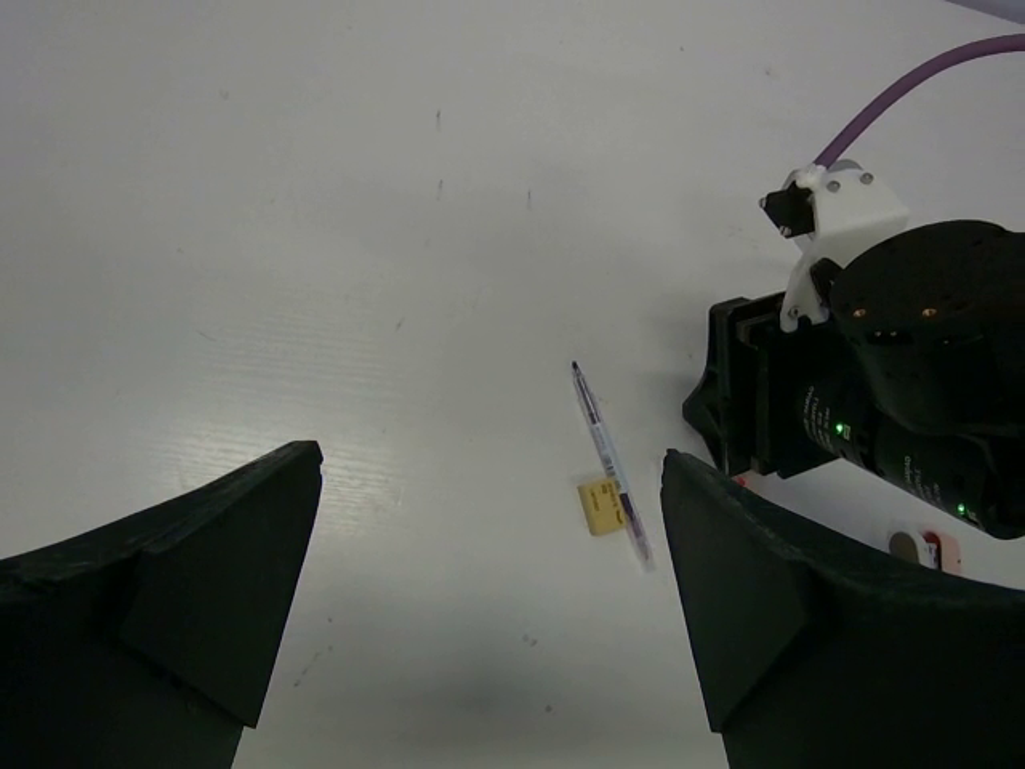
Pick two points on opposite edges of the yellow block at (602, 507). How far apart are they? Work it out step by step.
Actual span ~ 3.3 cm
Endpoints: (595, 482), (610, 533)
Span in pixels = sqrt((610 - 595)**2 + (533 - 482)**2) = 53 px
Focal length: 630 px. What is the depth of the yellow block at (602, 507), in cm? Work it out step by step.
Distance from the camera = focal length * actual span / span in pixels = 630 * 3.3 / 53 = 39.2 cm
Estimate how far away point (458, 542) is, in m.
0.380
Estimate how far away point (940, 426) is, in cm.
21.9
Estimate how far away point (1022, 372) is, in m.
0.196
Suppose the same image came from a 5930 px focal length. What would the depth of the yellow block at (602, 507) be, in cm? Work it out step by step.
Distance from the camera = focal length * actual span / span in pixels = 5930 * 3.3 / 53 = 369.2 cm
